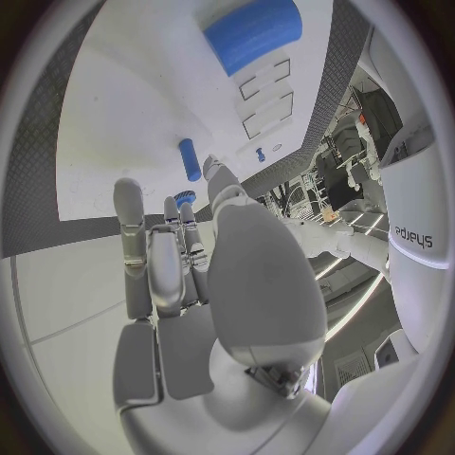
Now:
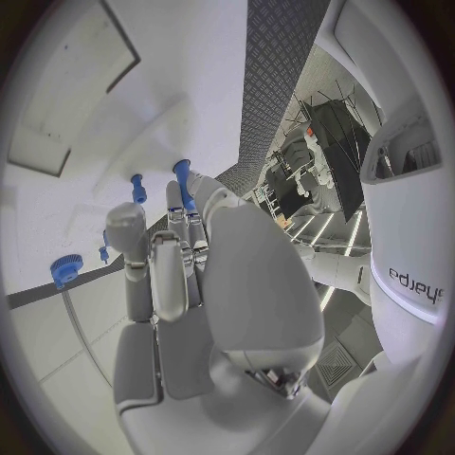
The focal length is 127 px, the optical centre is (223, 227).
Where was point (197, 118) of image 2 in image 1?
[290, 123]
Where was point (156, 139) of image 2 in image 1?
[273, 131]
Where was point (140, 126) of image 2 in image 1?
[272, 124]
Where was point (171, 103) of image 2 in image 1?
[284, 117]
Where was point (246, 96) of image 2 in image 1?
[312, 112]
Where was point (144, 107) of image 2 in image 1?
[276, 118]
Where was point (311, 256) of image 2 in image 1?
[350, 234]
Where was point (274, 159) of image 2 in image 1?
[325, 145]
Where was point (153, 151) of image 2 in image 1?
[270, 135]
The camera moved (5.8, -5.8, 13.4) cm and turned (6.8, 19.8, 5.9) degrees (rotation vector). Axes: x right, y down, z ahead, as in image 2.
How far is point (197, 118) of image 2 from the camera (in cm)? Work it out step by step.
Same point in image 1: (290, 123)
Lens distortion: too large to triangulate
Estimated depth ≈ 9.6 cm
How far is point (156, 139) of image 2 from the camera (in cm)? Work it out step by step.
Same point in image 1: (273, 131)
Lens distortion: too large to triangulate
Estimated depth ≈ 8.6 cm
